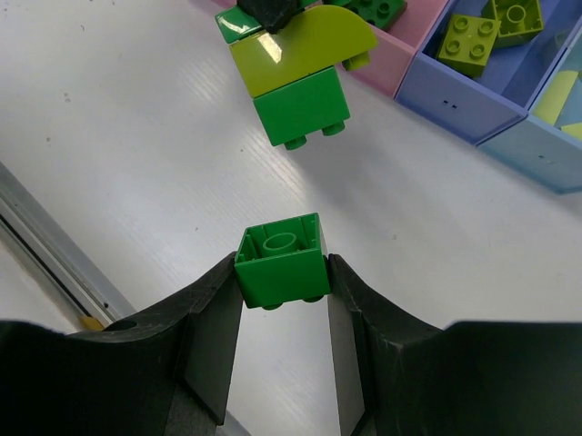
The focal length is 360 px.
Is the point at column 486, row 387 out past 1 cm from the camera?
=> Yes
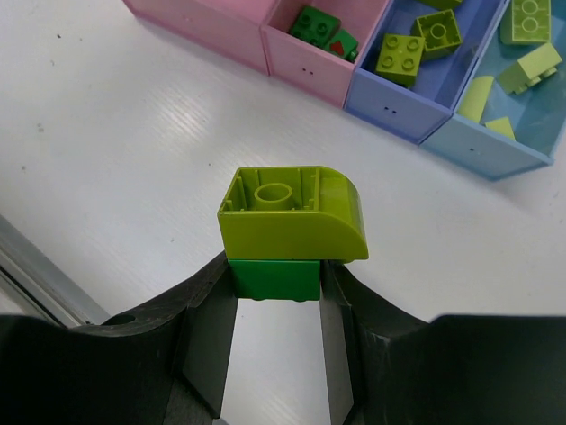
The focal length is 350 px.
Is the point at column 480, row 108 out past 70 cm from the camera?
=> No
